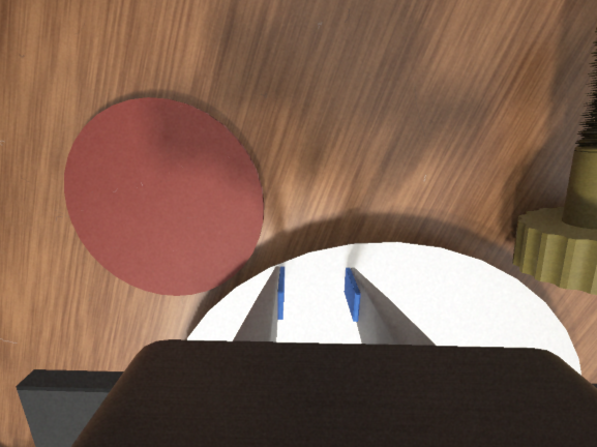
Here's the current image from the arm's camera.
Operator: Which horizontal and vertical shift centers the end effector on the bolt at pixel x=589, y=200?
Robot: You point straight at the bolt at pixel x=589, y=200 after moving 9.6 cm to the right and 3.8 cm up.
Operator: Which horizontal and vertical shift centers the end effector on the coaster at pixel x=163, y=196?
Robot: You point straight at the coaster at pixel x=163, y=196 after moving 6.8 cm to the left and 3.4 cm up.
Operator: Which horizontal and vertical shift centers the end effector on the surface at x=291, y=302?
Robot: You point straight at the surface at x=291, y=302 after moving 1.0 cm to the left and 1.5 cm down.
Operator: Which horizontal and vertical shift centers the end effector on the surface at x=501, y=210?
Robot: You point straight at the surface at x=501, y=210 after moving 8.4 cm to the right and 2.7 cm up.
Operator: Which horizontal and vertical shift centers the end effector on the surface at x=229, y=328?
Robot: You point straight at the surface at x=229, y=328 after moving 4.0 cm to the left and 3.0 cm down.
